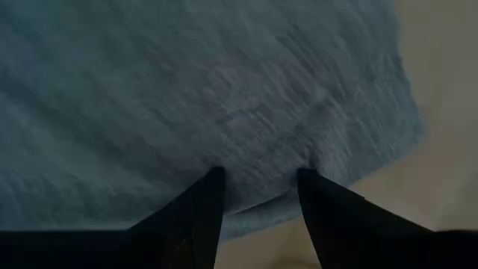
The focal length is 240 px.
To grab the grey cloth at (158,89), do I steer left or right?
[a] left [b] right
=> a
